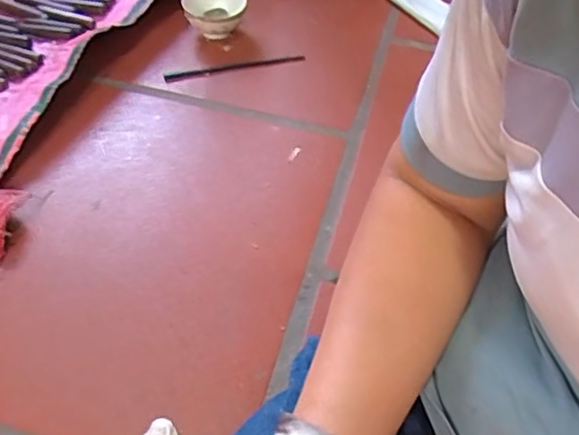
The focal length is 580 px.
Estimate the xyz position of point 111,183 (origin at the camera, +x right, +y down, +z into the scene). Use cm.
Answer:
(-23.0, -4.4, 74.6)

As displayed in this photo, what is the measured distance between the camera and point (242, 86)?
2.976 ft

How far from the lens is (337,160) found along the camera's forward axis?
0.811 m

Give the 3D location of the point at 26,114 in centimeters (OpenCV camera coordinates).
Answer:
(-35.2, -13.8, 76.5)

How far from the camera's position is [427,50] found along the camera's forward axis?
967mm

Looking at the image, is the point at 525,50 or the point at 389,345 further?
the point at 389,345

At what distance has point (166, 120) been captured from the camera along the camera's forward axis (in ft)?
2.753

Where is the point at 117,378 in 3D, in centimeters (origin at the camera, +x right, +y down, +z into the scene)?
(-17.2, 16.1, 58.8)

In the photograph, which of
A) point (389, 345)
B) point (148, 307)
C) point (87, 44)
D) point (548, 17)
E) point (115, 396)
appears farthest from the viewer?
point (87, 44)

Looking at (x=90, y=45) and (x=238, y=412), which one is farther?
(x=90, y=45)

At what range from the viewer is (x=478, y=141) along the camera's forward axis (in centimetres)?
29.1

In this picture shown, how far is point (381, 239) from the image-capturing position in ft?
1.116

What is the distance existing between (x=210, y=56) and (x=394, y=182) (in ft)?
2.141

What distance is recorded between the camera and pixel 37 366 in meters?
0.590

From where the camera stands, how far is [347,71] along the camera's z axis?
1002 mm

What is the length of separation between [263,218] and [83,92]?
334 mm

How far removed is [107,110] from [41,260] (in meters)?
0.263

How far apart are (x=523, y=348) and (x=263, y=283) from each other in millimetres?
392

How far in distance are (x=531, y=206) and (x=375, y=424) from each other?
0.134 m

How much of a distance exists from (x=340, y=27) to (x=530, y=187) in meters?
0.858

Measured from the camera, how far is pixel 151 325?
0.623 meters

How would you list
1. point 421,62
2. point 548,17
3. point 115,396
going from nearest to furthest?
point 548,17 → point 115,396 → point 421,62

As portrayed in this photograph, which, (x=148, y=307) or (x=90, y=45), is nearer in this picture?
(x=148, y=307)
